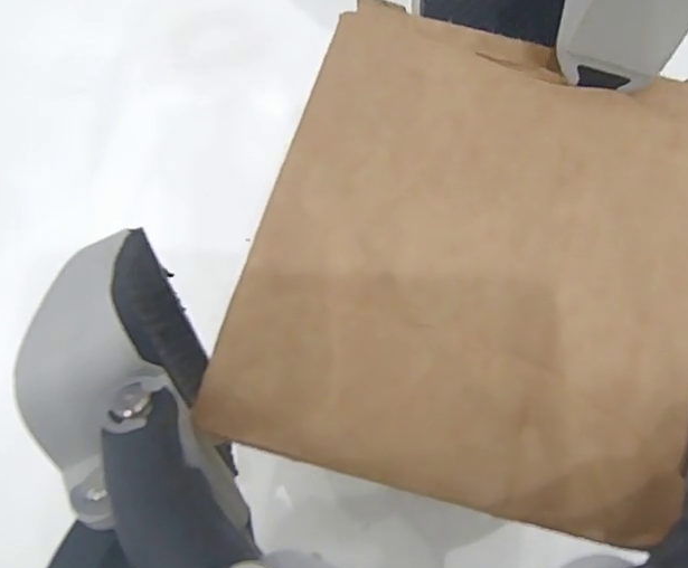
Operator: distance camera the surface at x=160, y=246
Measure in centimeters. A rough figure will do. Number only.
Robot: 18
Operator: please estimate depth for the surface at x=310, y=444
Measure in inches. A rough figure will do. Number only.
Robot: 3
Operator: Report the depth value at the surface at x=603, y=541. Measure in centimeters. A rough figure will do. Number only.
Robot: 8
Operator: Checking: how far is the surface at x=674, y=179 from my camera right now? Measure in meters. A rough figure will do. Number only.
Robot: 0.09
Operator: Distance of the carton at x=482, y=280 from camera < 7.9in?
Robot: yes
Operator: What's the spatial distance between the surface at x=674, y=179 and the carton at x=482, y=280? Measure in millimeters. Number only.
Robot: 42
